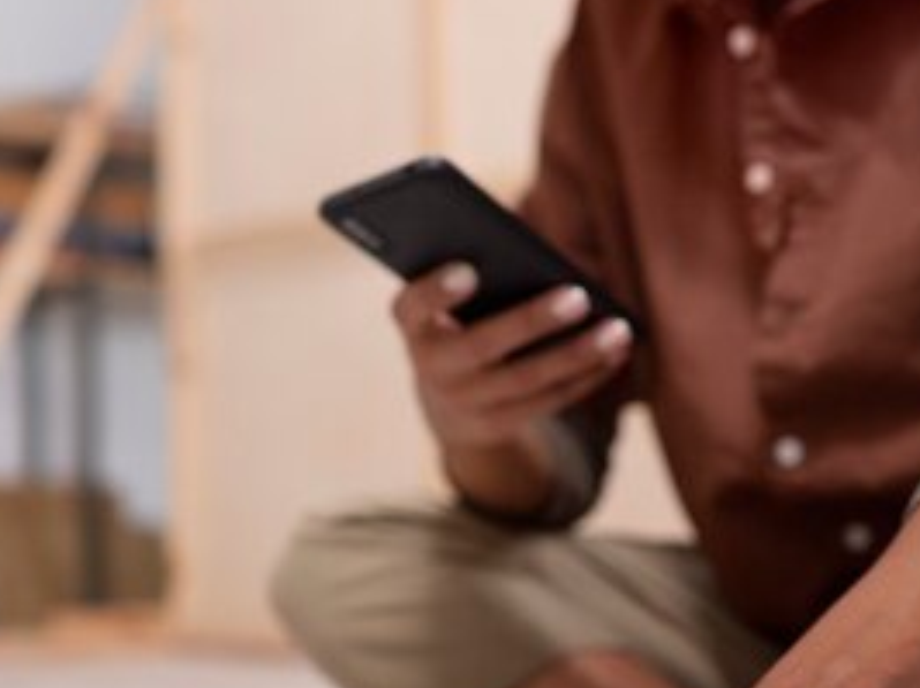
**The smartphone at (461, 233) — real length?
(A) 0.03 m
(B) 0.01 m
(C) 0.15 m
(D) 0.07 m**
C

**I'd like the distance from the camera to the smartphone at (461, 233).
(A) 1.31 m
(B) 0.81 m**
A

